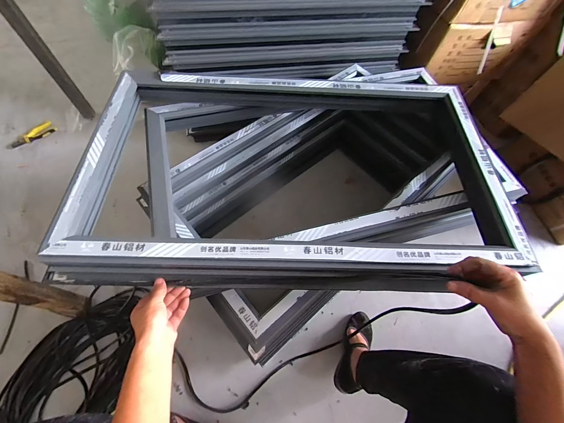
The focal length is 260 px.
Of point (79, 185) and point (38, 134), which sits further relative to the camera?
point (38, 134)

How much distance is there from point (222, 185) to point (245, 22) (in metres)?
0.547

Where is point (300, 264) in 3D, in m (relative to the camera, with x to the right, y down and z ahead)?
(0.033, 0.094, 0.472)

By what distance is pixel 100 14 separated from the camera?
4.633 feet

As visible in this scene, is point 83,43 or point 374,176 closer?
point 374,176

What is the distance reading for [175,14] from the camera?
81.6 cm

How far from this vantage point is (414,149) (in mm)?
979

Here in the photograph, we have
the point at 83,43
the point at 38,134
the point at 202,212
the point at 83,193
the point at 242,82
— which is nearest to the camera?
the point at 83,193

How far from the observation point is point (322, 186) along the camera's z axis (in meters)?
1.167

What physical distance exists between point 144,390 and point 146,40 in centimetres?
154.9

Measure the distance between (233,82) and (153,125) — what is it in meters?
0.237

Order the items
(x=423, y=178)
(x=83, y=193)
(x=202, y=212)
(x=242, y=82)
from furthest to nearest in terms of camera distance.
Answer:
1. (x=202, y=212)
2. (x=423, y=178)
3. (x=242, y=82)
4. (x=83, y=193)

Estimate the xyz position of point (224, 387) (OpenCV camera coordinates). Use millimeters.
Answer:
(-175, 543, 813)

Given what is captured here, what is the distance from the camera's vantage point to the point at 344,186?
1143 mm

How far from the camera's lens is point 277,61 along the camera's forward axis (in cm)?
100.7

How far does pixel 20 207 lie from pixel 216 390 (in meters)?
1.046

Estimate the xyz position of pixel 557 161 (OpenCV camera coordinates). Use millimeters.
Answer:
(962, -176, 924)

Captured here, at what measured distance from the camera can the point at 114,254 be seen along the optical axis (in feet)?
1.457

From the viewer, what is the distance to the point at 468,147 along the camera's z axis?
60.0 centimetres

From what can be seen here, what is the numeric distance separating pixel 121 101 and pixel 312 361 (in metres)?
0.911

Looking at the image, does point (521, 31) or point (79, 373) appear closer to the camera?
point (79, 373)

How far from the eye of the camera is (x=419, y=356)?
0.575 m

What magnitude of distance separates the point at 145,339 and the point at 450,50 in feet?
4.302
